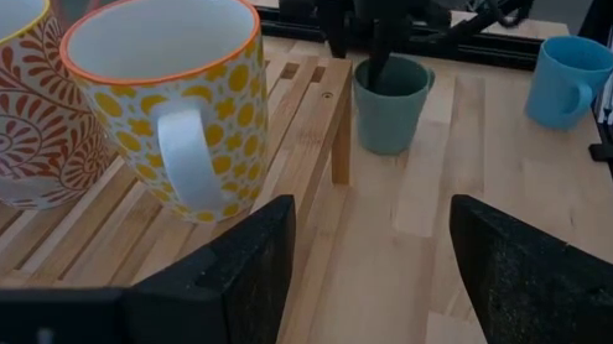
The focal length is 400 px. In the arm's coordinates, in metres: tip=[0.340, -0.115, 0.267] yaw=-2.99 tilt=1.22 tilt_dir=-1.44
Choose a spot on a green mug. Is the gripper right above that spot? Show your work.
Green mug: pixel (391, 103)
Spot straight below the gripper: below the picture
Error right in the picture ≈ 0.052 m
Error up in the picture ≈ 0.294 m
Picture right, in the arm's axes = (cos(yaw), sin(yaw)) = (cos(-2.99), sin(-2.99)) = (-0.989, -0.151)
Picture up, in the arm's axes = (-sin(yaw), cos(yaw)) = (0.151, -0.989)
Move = error right × picture right + error up × picture up = 0.052 × (-0.989, -0.151) + 0.294 × (0.151, -0.989) = (-0.007, -0.299) m
New position = tip + move = (0.340, -0.115) + (-0.007, -0.299) = (0.333, -0.414) m
Length of the move = √((-0.007)² + (-0.299)²) = 0.299 m
Lined up (within 0.02 m)? 0.299 ≥ 0.02, so no
